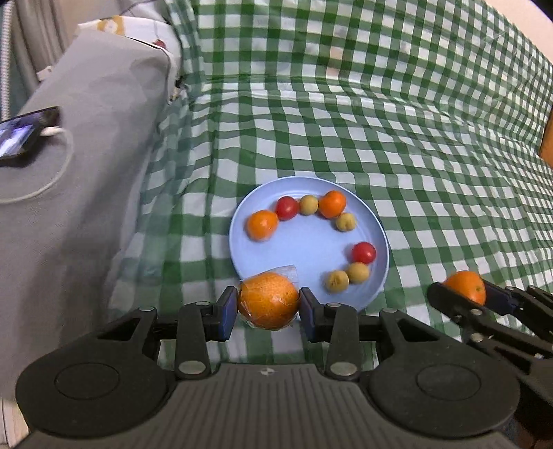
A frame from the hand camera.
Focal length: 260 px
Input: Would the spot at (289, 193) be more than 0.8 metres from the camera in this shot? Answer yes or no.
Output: No.
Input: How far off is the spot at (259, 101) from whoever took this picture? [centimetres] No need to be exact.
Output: Looks like 47 centimetres.
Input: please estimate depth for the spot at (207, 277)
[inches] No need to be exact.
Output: Estimated at 11 inches.
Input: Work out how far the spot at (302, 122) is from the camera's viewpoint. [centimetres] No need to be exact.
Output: Around 45 centimetres.
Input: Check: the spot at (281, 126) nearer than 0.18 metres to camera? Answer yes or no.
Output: No.
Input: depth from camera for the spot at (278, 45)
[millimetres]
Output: Around 467 millimetres.
